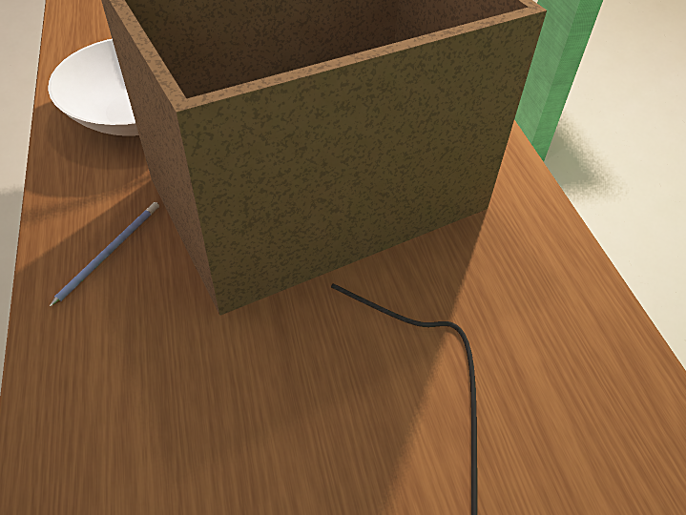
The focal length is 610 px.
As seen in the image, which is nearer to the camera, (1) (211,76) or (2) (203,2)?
(2) (203,2)

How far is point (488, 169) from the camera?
596mm

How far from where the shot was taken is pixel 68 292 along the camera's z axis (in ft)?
1.82

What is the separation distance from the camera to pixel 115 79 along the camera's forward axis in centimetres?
75.6

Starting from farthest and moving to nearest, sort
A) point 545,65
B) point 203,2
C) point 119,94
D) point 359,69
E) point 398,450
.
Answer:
point 545,65 → point 119,94 → point 203,2 → point 398,450 → point 359,69

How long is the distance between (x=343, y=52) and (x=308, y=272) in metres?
0.25

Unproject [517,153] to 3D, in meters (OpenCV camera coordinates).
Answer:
(0.202, -0.121, 0.709)

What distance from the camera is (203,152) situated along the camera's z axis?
1.359 ft

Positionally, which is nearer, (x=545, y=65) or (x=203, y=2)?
(x=203, y=2)

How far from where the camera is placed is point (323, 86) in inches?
16.73

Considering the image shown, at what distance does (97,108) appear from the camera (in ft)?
2.39

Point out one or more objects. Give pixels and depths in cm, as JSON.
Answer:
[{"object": "pen", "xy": [104, 254], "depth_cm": 58.4}]

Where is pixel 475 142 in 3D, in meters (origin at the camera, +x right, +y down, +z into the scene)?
(0.120, -0.104, 0.556)

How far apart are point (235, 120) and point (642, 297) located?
1.45m

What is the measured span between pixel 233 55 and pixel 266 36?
3.7 cm

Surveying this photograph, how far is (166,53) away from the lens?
55.9 centimetres

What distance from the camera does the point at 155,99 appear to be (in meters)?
0.44

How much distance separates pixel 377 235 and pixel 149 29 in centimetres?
27.2
